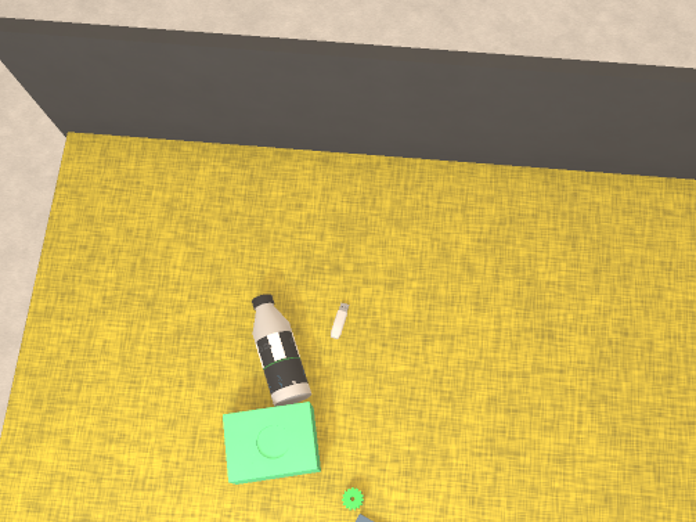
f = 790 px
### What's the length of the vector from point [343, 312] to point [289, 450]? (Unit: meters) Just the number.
0.215

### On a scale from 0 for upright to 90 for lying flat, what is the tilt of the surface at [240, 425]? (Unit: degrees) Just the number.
90

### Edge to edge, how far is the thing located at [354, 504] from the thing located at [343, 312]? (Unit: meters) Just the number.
0.210

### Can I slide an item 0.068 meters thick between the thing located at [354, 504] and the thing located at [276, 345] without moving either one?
Yes.

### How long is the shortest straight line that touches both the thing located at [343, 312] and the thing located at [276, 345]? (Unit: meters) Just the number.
0.052

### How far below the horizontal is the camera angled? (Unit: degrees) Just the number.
70

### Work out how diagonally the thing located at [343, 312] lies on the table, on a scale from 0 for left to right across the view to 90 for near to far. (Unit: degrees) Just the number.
73

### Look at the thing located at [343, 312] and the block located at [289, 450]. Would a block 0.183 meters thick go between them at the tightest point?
No.

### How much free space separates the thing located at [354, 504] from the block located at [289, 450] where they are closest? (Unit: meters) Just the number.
0.043

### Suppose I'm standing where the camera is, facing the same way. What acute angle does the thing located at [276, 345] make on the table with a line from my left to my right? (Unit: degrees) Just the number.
72

